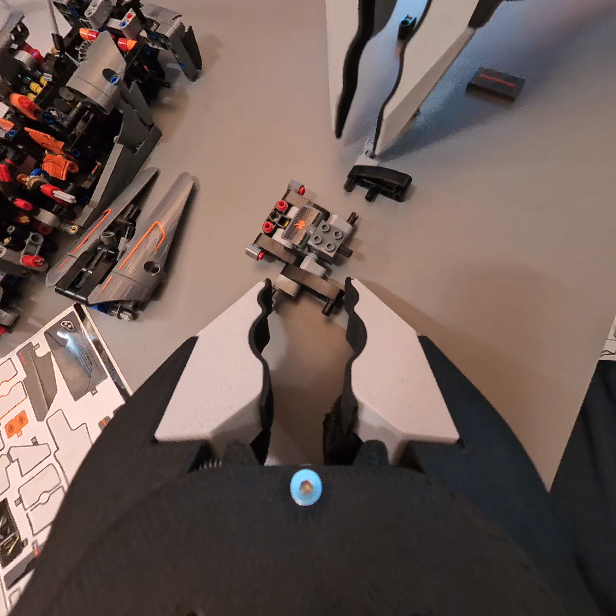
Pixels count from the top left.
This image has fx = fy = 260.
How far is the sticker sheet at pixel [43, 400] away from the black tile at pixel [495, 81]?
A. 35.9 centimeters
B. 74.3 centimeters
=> A.
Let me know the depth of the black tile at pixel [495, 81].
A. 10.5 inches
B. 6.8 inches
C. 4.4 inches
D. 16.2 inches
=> B.
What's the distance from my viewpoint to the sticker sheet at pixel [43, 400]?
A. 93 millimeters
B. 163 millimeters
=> B.
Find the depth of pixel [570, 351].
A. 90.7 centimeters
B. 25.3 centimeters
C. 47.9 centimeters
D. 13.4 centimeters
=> D.
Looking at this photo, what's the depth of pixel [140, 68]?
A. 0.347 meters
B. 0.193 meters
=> B.
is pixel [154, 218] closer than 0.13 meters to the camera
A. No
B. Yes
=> A.
